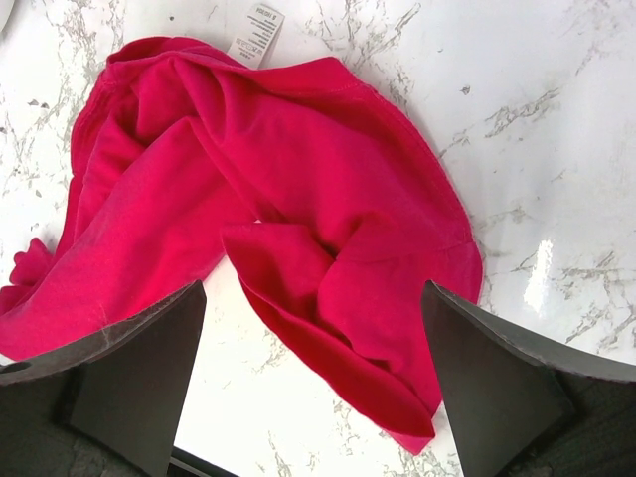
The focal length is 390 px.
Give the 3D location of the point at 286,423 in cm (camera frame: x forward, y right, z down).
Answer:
(29.9, -2.3, 14.3)

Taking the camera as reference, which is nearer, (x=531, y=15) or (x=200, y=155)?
(x=531, y=15)

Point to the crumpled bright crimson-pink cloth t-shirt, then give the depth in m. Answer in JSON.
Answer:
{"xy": [298, 219], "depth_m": 0.238}

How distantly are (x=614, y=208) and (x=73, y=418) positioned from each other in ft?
0.787

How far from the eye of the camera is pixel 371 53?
24.2cm

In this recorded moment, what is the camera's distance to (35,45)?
380 millimetres

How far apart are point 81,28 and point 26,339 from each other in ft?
0.913

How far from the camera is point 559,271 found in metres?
0.210

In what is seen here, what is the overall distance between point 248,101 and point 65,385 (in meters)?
0.208

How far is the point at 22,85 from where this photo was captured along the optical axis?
1.298 feet

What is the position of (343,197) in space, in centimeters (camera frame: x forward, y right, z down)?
(21.5, 1.5, -2.3)

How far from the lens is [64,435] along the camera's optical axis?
0.222 feet

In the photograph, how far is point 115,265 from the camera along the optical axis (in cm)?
28.1

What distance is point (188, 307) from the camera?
13.2 cm

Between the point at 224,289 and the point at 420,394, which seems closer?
the point at 420,394

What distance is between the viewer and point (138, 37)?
32.2cm

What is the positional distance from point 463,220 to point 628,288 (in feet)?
0.290

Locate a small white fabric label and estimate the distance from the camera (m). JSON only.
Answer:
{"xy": [256, 35], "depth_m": 0.274}

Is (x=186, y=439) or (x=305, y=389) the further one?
(x=186, y=439)
